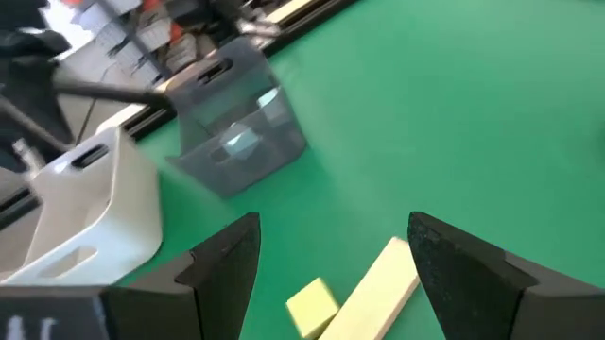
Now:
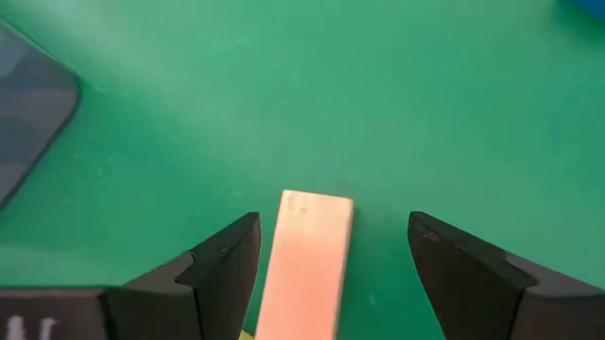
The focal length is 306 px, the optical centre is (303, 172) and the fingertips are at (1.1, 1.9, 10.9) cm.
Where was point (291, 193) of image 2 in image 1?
[394, 239]
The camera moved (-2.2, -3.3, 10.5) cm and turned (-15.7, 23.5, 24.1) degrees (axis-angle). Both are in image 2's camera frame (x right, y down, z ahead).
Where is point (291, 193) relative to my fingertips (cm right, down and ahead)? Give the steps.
Match in image 1: (394, 239)
Lens distortion: small
With the camera's turn undone = (394, 239) rotated by (15.7, -23.5, -24.1) degrees = (269, 139)
Parallax in y = 139 - 193 = -54 px
Pixels from centre = 139 - 172 = -33 px
Depth = (focal length * move down - pixels from centre * move ahead) / parallax = (306 * (-3.3) - (-33) * 10.5) / (-54) = (-1009.8 - (-346.5)) / (-54) = -663.3 / (-54) = 12.3 cm
Right of the camera = (x - centre x) * depth / focal length = (291 - 303) * 12.3 / 306 = -0.5 cm
Down from the camera = (y - centre y) * depth / focal length = (193 - 172) * 12.3 / 306 = 0.8 cm
From the fingertips = (right, down, depth) - fingertips = (-0.5, 0.8, 12.3) - (1.1, 1.9, 10.9) = (-1.6, -1.1, 1.4) cm
If I closed now, would that point be between the fingertips? no
